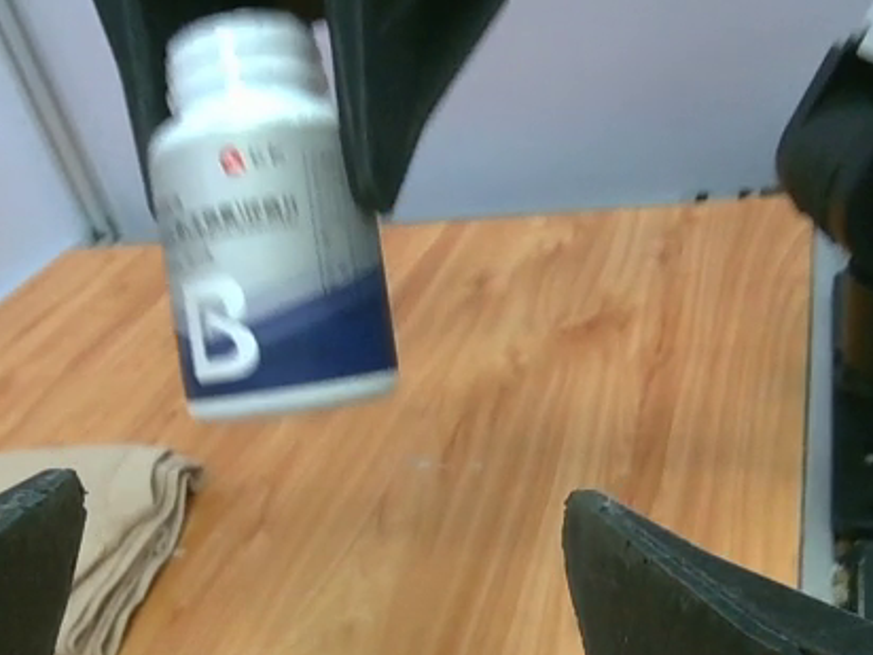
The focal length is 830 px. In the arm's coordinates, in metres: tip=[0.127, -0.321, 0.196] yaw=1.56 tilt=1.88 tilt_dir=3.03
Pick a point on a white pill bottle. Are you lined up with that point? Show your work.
White pill bottle: at (282, 321)
Going straight down, the gripper lands: below the image
Gap right in the image ≈ -0.003 m
Gap up in the image ≈ 0.033 m
Image right, in the arm's axes = (cos(yaw), sin(yaw)) = (cos(1.56), sin(1.56)) = (0.011, 1.000)
Image up, in the arm's axes = (-sin(yaw), cos(yaw)) = (-1.000, 0.011)
Move = gap right × image right + gap up × image up = -0.003 × (0.011, 1.000) + 0.033 × (-1.000, 0.011) = (-0.033, -0.003) m
Target = tip + move = (0.127, -0.321) + (-0.033, -0.003) = (0.094, -0.324) m
Length of the move = √((-0.033)² + (-0.003)²) = 0.033 m
Lined up (within 0.02 m)? 0.033 ≥ 0.02, so no
